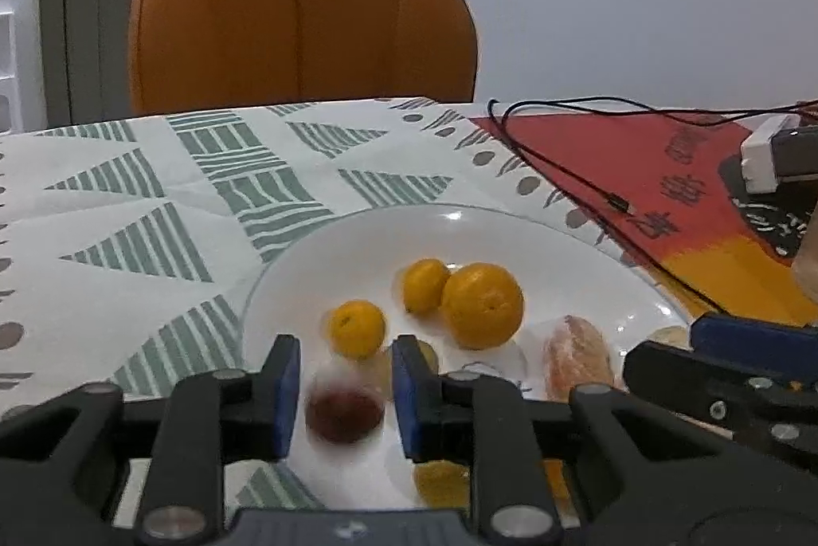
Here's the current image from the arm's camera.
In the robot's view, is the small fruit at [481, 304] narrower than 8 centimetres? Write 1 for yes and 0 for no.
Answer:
1
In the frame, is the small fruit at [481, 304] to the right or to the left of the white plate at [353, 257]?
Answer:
right
